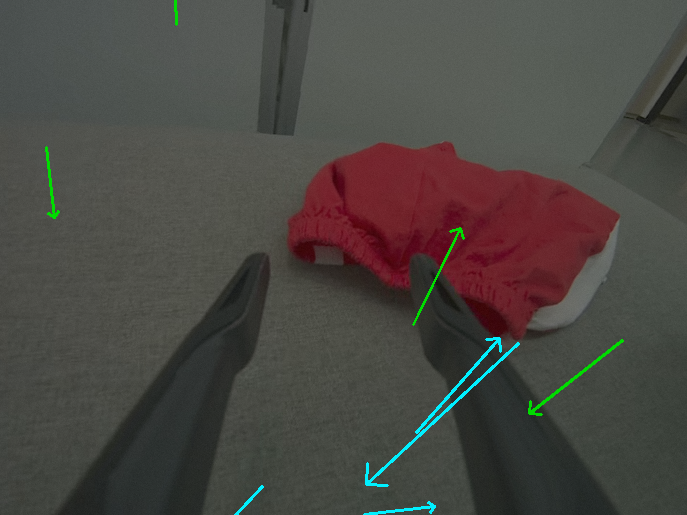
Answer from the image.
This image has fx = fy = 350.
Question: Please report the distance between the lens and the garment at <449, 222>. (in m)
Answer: Looks like 0.219 m.

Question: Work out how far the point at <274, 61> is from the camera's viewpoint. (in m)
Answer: That's 0.600 m.

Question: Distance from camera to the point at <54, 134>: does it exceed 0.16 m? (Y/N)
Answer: Y

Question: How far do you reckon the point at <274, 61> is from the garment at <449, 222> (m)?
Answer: ~0.536 m

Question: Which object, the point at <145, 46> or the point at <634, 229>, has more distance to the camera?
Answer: My answer is the point at <145, 46>.

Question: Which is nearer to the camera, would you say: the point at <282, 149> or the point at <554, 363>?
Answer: the point at <554, 363>

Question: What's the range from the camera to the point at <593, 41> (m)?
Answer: Maybe 0.794 m.

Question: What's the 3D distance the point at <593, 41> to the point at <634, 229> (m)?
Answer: About 0.648 m.

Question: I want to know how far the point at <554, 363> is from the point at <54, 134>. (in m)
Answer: About 0.429 m, straight-line.

